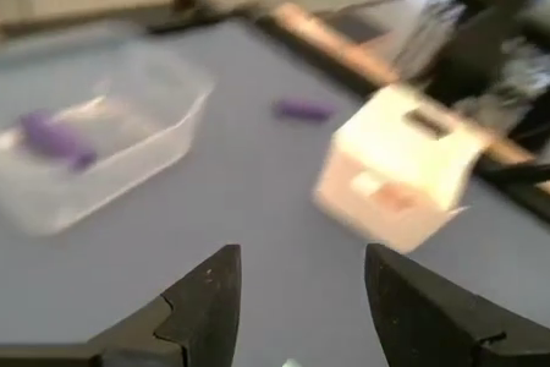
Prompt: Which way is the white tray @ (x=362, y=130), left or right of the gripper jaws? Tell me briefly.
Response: Easy: right.

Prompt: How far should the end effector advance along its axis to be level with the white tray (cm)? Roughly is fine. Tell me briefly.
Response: Close to 35 centimetres.

